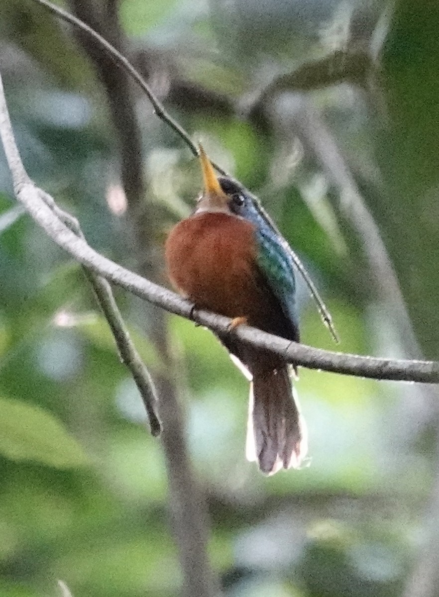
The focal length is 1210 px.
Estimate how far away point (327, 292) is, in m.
0.69
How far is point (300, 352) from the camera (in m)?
0.45
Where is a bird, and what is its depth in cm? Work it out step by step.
Pixel: (250, 297)
Endpoints: (200, 144), (290, 466)
Apparent size = √((290 − 200)² + (466 − 144)²) = 334 px
Actual size ≈ 18.5 cm
Depth = focal length × actual size ÷ apparent size = 1210 × 18.5 ÷ 334 = 67.0 cm
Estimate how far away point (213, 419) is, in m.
0.74
